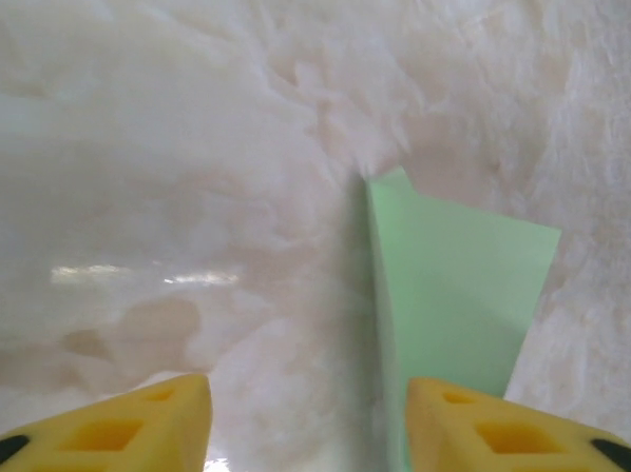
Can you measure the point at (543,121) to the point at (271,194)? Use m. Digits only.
0.235
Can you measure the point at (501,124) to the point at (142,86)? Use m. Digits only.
0.214
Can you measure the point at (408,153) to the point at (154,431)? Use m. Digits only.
0.170
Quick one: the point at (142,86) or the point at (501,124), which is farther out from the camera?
point at (501,124)
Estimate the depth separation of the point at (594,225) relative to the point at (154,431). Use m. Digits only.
0.285
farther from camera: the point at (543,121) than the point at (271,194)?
yes
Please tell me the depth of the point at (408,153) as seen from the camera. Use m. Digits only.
0.202
